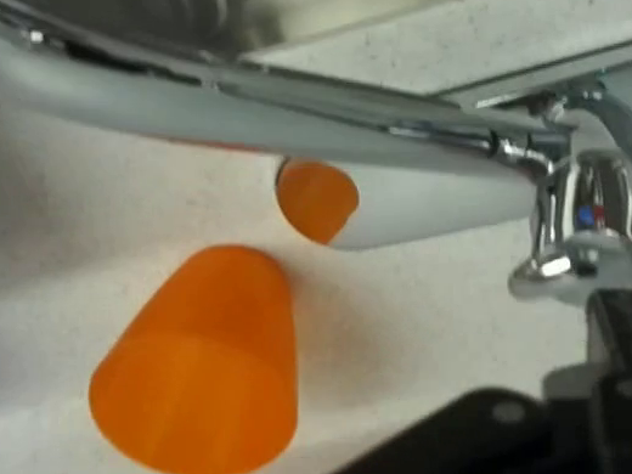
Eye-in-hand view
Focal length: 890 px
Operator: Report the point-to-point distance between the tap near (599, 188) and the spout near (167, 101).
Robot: 111 millimetres
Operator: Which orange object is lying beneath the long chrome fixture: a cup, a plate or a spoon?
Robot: Cup
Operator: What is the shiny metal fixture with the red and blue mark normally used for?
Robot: It is used to turn water on and off and direct its flow.
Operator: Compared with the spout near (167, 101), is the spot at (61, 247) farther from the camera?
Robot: Yes
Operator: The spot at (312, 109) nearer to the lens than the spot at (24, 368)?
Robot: Yes
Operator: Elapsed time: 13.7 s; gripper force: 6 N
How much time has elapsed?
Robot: 13.7 s
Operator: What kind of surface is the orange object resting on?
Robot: It is resting on a pale, off-white surface at a sink.
